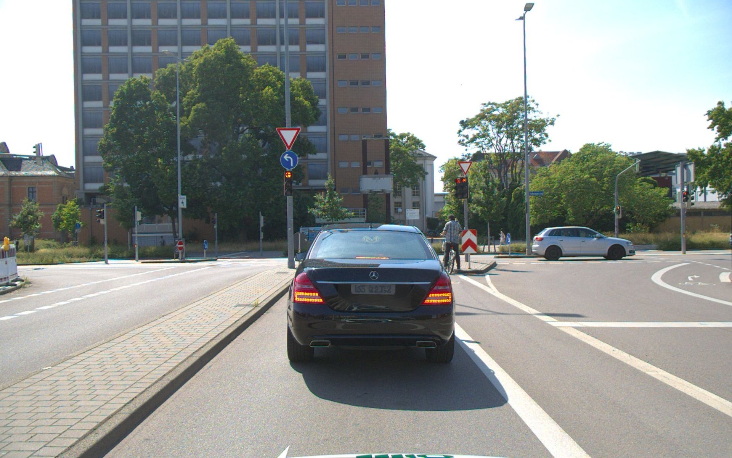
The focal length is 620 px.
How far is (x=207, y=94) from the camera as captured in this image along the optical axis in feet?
193

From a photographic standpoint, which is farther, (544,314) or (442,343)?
(544,314)

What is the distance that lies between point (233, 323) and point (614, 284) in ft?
37.1

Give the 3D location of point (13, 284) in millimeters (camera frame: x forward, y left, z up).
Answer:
(17605, 10239, -1622)

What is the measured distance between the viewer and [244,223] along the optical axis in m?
63.9

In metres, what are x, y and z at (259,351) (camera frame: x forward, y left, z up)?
(7.43, 1.36, -1.45)

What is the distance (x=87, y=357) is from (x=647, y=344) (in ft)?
22.4

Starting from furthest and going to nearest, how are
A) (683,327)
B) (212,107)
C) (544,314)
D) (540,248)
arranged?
(212,107)
(540,248)
(544,314)
(683,327)

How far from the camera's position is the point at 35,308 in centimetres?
1269

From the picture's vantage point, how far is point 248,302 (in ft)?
37.0

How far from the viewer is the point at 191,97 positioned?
58.9 metres

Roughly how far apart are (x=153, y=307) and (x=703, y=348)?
930cm

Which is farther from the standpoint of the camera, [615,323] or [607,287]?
[607,287]

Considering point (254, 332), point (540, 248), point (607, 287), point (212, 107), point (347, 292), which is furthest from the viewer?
point (212, 107)

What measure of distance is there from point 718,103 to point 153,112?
165ft

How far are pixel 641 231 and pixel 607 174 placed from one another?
11.9 meters

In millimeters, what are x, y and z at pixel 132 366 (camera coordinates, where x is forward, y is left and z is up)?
(6132, 2383, -1342)

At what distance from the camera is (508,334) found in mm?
8857

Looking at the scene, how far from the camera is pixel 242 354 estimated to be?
7243 millimetres

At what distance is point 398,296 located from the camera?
6.01m

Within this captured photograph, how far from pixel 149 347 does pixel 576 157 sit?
50527 mm

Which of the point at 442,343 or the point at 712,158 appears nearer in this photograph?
the point at 442,343

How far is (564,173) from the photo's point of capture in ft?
167
